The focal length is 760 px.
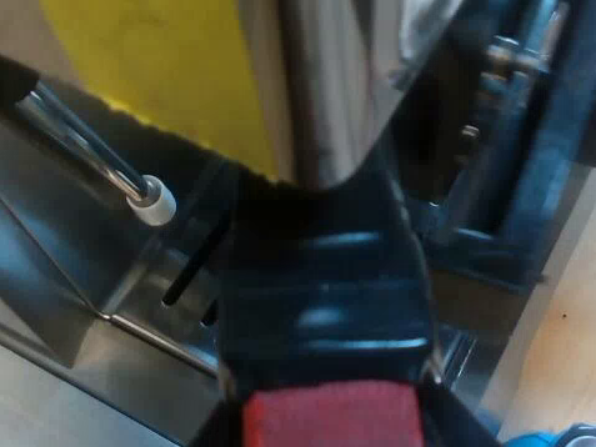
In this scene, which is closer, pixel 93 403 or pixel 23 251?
pixel 23 251

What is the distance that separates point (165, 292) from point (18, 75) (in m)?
0.107

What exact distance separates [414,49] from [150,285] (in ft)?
0.647

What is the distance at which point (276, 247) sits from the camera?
0.091 metres

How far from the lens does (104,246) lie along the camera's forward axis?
246 mm

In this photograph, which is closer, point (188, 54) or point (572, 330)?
point (188, 54)

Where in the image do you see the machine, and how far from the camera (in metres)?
(324,53), 0.064 metres

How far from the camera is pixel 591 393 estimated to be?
287 millimetres

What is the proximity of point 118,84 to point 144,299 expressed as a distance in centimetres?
18.9

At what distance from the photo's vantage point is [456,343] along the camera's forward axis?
0.242 meters

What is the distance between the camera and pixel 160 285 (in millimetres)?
260

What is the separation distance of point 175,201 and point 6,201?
0.075 meters

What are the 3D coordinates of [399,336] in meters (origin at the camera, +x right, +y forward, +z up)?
(0.011, 0.085, -0.013)

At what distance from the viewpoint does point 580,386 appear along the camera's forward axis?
289mm

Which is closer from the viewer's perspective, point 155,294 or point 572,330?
point 155,294

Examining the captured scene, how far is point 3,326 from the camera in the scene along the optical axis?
0.846 ft

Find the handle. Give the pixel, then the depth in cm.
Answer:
(317,302), 8.8 cm

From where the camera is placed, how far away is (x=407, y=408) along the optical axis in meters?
0.086

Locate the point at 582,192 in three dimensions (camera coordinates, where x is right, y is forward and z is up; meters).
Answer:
(0.105, 0.280, 0.011)
